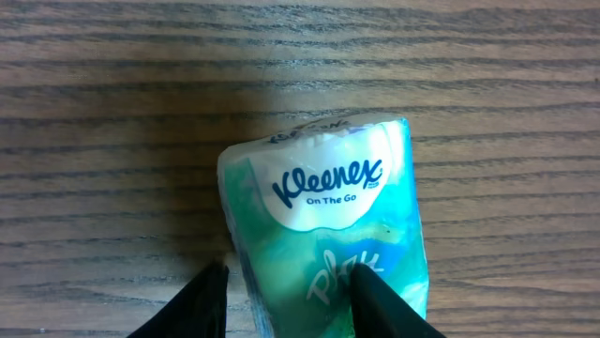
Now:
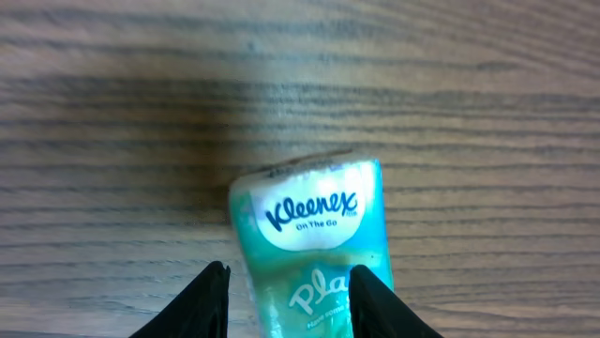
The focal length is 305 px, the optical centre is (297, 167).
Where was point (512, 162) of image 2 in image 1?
[564, 101]
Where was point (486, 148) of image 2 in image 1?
[530, 84]
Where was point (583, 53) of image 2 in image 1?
out of view
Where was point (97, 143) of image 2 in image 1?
[34, 90]
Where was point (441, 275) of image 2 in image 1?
[476, 244]
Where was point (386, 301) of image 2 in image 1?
on the gripper
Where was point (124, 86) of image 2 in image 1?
[59, 14]
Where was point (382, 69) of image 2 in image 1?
out of view
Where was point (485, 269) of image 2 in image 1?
[530, 236]
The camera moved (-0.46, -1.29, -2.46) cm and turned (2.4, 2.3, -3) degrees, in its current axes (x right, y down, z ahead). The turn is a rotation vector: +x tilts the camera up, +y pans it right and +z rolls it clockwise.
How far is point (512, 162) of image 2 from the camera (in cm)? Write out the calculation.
In image 1: (564, 101)
Lens distortion: small
Without the rotation = (564, 101) rotated by (-2.4, -2.3, 3) degrees = (544, 129)
Disparity in y = 129 - 162 = -33 px
Pixels from centre = 129 - 167 = -38 px
Depth = (focal length × move down - pixels from centre × move ahead) / disparity = (305 × (-1.29) - (-38) × (-2.46)) / (-33) = (-393.45 - 93.48) / (-33) = -486.93 / (-33) = 14.8 cm
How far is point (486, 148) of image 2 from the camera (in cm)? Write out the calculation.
In image 1: (530, 84)
Lens distortion: small
Without the rotation = (530, 84) rotated by (-2.4, -2.3, 3) degrees = (513, 111)
Disparity in y = 111 - 148 = -37 px
Pixels from centre = 111 - 167 = -56 px
Depth = (focal length × move down - pixels from centre × move ahead) / disparity = (305 × (-1.29) - (-56) × (-2.46)) / (-37) = (-393.45 - 137.76) / (-37) = -531.21 / (-37) = 14.4 cm
